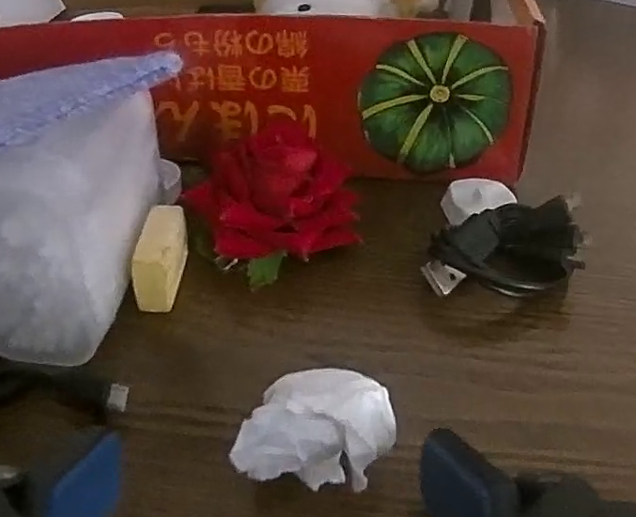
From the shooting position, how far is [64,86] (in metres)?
0.183

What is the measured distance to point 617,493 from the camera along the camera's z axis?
0.169 meters

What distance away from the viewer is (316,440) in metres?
0.158

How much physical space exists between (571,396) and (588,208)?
0.107 metres

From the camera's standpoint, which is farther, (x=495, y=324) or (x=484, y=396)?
(x=495, y=324)

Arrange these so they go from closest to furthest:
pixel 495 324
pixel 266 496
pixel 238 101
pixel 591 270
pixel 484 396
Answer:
pixel 266 496 < pixel 484 396 < pixel 495 324 < pixel 591 270 < pixel 238 101

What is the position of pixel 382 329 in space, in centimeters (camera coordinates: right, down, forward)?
(2.1, 2.2, 22.0)

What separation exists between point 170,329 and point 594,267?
6.00 inches

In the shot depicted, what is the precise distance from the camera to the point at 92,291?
0.191m

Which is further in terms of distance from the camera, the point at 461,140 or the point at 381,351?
the point at 461,140

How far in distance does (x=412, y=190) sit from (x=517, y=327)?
0.085 metres

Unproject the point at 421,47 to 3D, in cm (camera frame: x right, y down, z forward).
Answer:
(3.9, -7.8, 24.9)

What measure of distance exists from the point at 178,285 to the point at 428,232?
0.095m

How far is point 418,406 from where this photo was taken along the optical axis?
0.195m

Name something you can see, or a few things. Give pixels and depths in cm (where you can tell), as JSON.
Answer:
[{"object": "bundled black charger cable", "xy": [507, 242]}, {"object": "crumpled paper ball", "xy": [319, 434], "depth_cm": 15.9}, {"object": "yellow eraser", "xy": [160, 260], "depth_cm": 21.7}]

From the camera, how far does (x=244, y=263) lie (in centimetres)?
24.5

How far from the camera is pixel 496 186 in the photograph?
266 mm

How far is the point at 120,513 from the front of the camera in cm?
16.7
